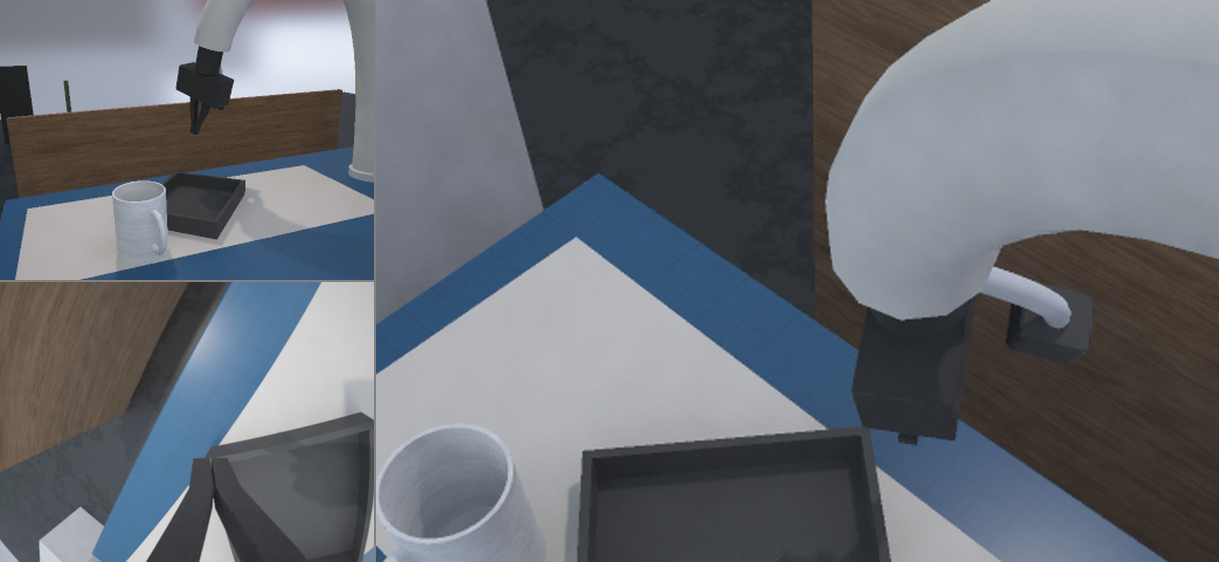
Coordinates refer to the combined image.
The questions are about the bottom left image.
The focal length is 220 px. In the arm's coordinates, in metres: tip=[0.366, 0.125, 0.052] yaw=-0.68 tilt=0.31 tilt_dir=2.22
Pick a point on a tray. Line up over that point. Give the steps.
Tray: at (312, 483)
Going straight down, the gripper lands at: (235, 412)
Offset right in the image: about 0.092 m
Offset up in the image: about -0.074 m
Image right, in the arm's axes = (cos(yaw), sin(yaw)) = (cos(-0.68), sin(-0.68)) = (0.778, -0.629)
Image up, in the arm's axes = (-sin(yaw), cos(yaw)) = (0.629, 0.778)
Move = offset right * image right + offset up * image up = 0.092 * (0.778, -0.629) + (-0.074) * (0.629, 0.778) = (0.025, -0.115) m
Target = tip + move = (0.366, 0.125) + (0.025, -0.115) = (0.391, 0.010) m
Distance to move = sqrt(0.025^2 + (-0.115)^2) = 0.118 m
Lined up before moving (within 0.02 m)? 0.118 >= 0.02, so no
